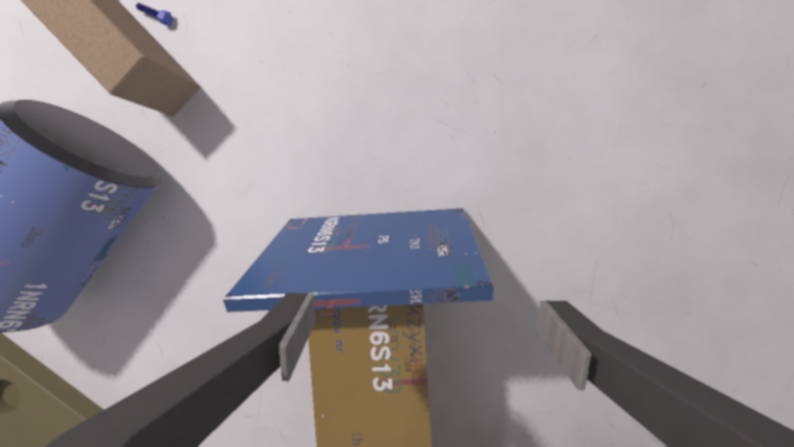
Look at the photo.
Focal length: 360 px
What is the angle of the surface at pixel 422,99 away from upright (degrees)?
90°
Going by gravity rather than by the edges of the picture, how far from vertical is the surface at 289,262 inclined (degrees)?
19°
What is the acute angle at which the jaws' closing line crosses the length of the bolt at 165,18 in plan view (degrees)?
22°
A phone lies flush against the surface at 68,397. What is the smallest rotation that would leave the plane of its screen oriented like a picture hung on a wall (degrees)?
1°
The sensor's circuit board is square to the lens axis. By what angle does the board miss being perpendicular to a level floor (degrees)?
85°
